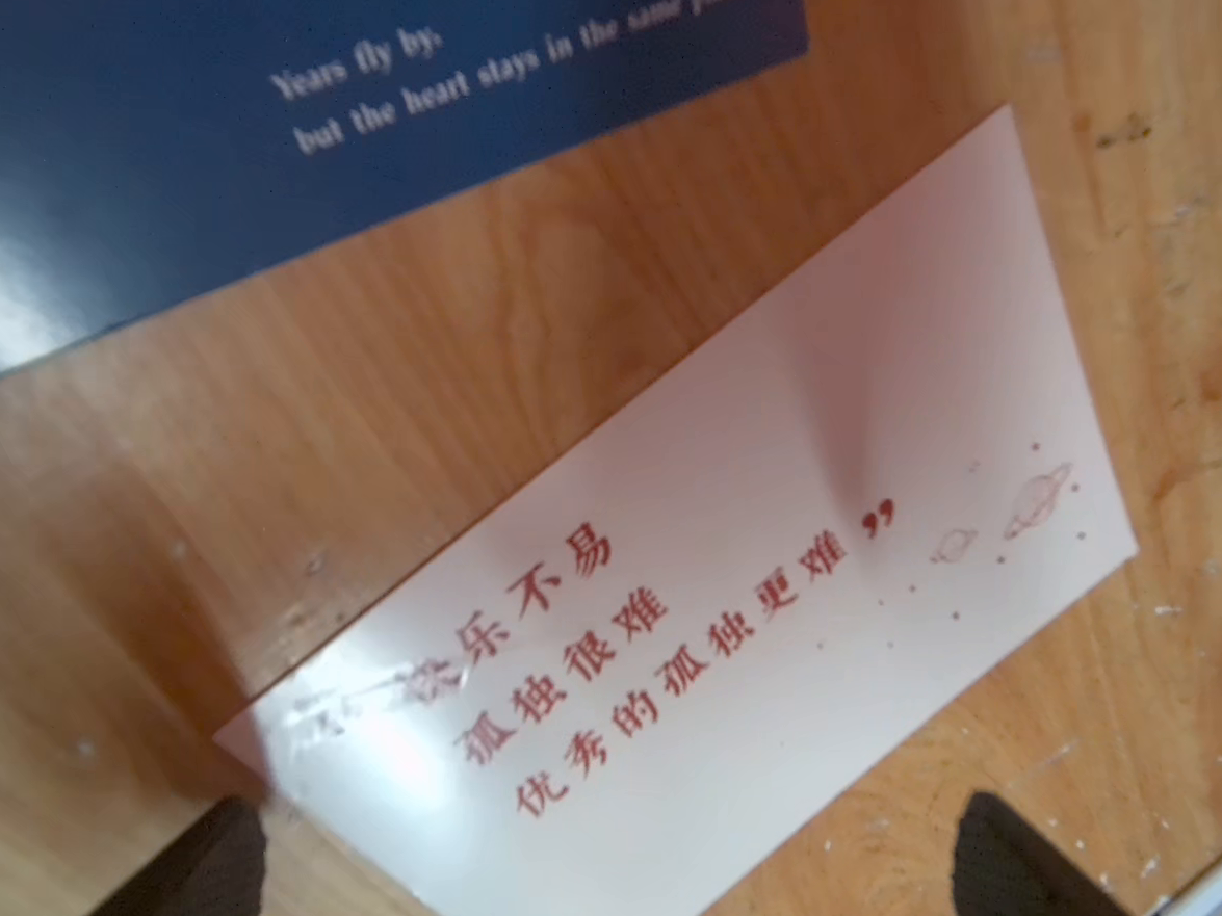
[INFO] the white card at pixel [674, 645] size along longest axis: 141 millimeters.
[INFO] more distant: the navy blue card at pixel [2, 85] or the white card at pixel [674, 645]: The white card.
